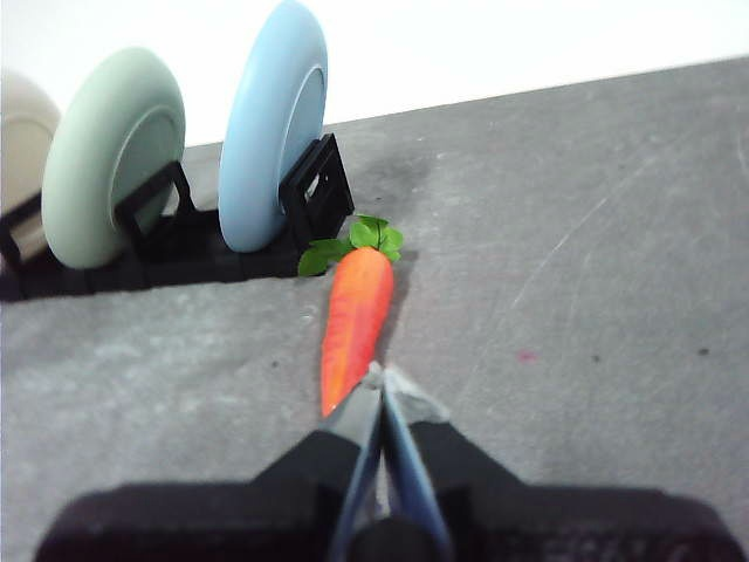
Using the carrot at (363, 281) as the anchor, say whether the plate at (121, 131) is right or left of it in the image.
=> Left.
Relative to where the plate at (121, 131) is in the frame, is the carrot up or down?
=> Down.
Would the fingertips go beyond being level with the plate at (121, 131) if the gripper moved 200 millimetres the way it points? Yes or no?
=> No.
